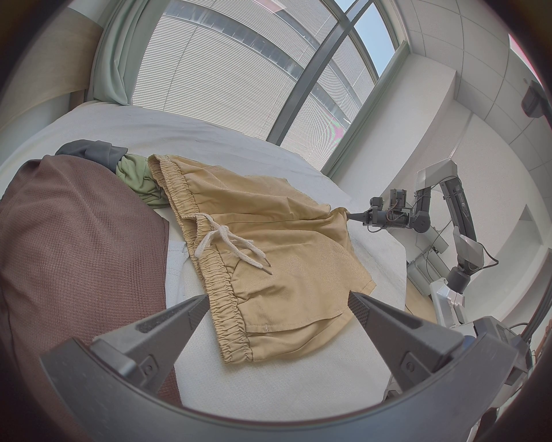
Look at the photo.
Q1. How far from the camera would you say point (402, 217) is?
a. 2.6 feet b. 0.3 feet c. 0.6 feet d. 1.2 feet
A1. d

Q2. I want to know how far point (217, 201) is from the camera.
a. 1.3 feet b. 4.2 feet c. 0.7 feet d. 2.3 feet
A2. c

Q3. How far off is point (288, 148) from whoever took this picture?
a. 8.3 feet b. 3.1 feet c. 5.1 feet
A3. c

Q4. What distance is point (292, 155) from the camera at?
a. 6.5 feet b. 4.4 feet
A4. b

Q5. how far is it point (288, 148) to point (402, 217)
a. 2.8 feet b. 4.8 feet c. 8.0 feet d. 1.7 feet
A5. b

